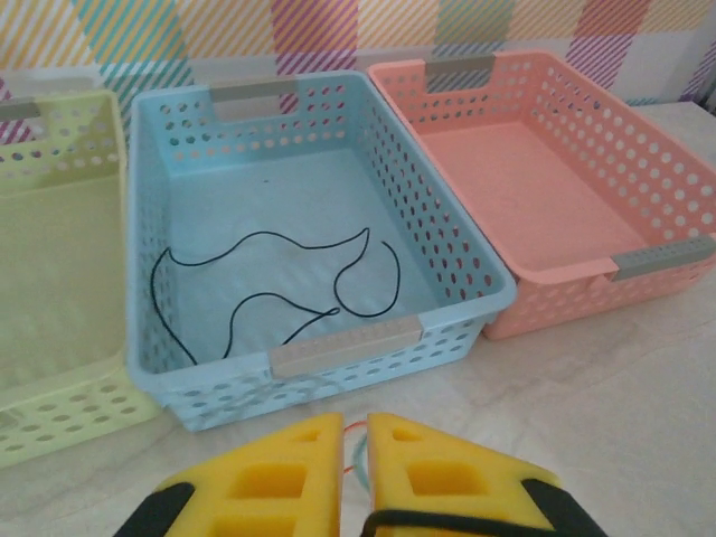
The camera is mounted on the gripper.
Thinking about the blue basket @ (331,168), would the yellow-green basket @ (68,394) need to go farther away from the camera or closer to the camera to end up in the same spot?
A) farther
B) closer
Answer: A
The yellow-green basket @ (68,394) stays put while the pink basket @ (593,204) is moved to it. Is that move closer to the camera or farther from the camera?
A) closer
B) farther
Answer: A
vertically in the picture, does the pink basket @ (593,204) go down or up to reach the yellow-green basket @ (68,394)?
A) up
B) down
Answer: B
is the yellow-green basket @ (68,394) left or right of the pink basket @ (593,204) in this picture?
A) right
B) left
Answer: B
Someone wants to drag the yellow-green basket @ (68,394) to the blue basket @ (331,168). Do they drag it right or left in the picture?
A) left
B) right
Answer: B
